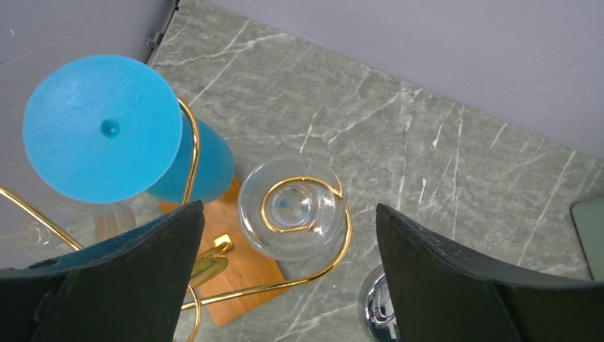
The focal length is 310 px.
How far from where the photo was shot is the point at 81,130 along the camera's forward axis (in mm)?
152

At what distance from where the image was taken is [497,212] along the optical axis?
0.551 meters

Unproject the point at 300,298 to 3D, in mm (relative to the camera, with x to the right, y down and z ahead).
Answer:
(0, 201, 490)

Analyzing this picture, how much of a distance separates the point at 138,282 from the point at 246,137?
1.412 feet

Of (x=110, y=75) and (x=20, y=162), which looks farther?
(x=20, y=162)

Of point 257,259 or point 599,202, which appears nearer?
point 257,259

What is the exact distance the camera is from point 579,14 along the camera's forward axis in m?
0.342

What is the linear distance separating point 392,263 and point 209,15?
21.47 inches

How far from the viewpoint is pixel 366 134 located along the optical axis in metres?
0.536

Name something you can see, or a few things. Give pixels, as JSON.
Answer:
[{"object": "blue glass", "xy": [100, 128]}, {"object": "clear glass", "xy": [292, 214]}]

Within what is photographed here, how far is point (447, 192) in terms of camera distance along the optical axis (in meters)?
0.543

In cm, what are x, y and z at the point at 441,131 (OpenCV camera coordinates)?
(25.4, -7.5, 55.5)

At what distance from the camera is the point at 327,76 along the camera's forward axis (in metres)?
0.540

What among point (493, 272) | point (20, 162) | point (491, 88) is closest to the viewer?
point (493, 272)

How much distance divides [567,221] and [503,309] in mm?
690

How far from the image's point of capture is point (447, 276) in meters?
0.075

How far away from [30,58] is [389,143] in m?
0.496

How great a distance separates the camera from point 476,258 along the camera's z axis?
0.082m
